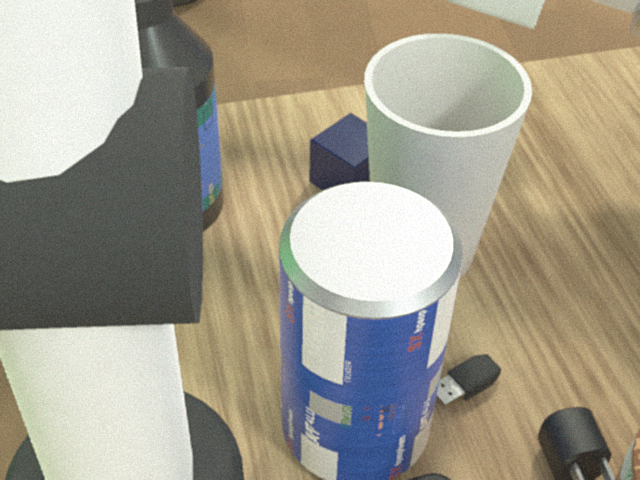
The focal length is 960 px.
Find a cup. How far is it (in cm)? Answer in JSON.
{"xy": [450, 102], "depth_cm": 47.1}
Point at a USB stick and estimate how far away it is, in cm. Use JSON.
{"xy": [467, 380], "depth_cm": 44.0}
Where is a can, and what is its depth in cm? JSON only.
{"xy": [364, 327], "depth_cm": 32.8}
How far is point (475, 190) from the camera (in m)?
0.433
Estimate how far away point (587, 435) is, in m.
0.400
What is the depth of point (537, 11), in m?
0.458
